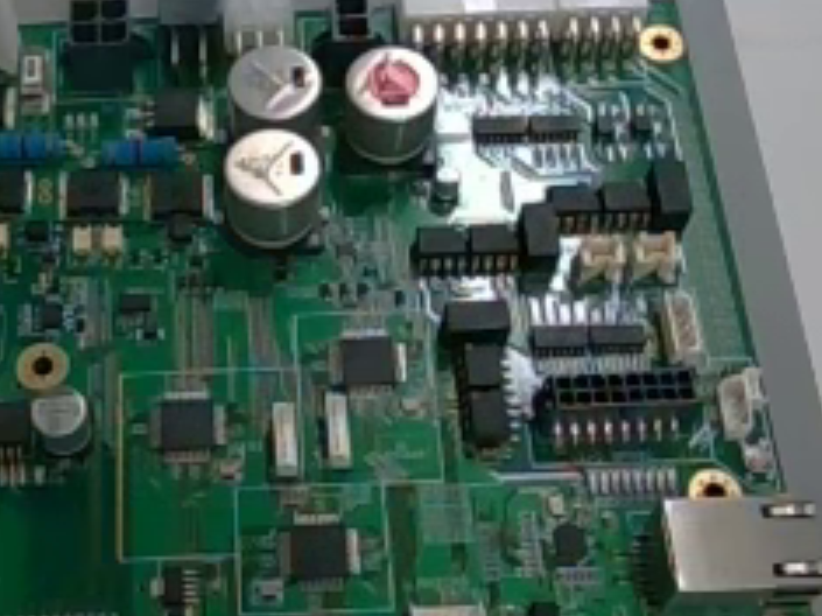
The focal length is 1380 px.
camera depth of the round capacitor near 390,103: 26cm.
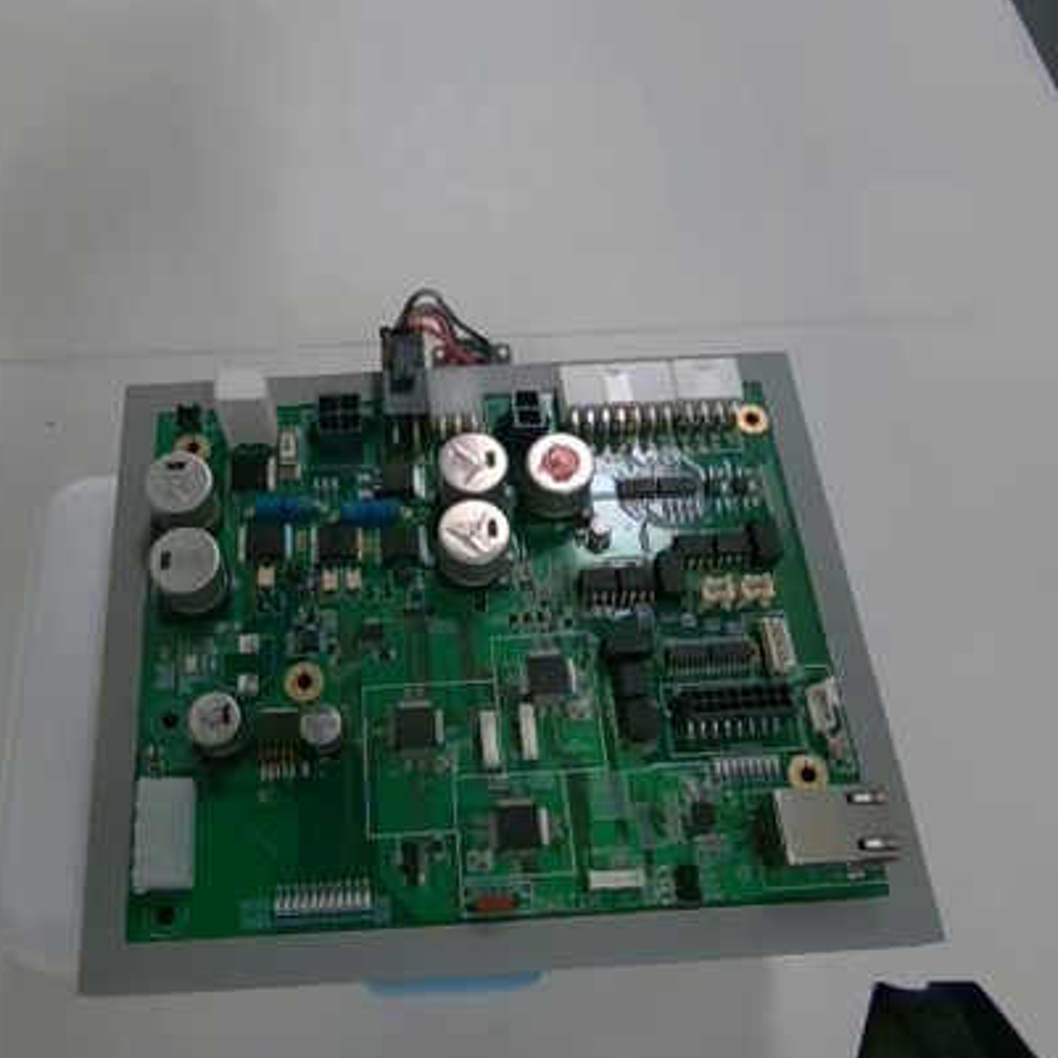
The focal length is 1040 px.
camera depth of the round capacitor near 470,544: 25cm.
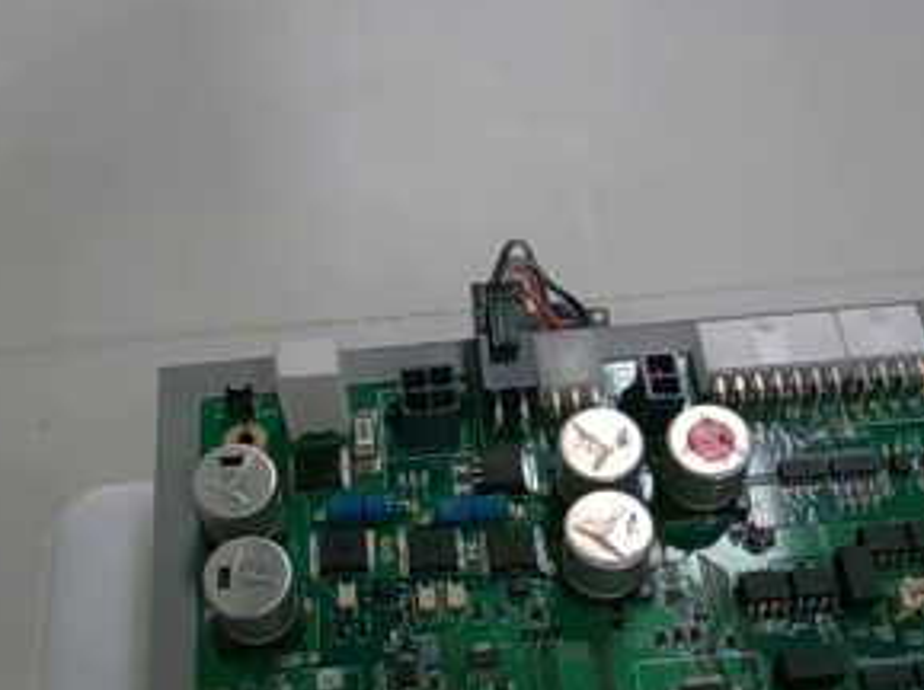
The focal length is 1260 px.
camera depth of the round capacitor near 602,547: 24cm.
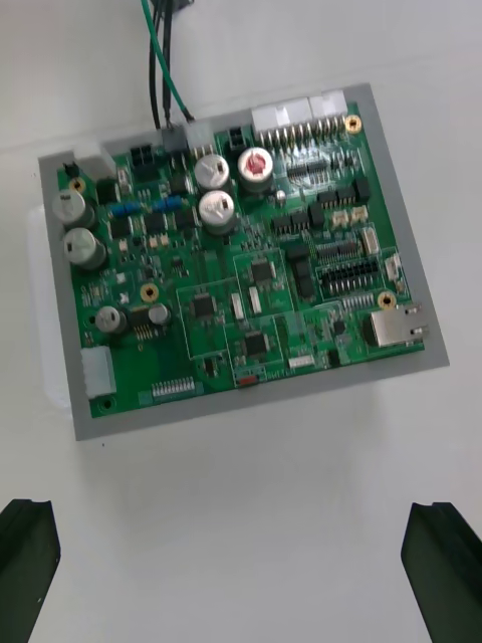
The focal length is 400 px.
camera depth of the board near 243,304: 20cm.
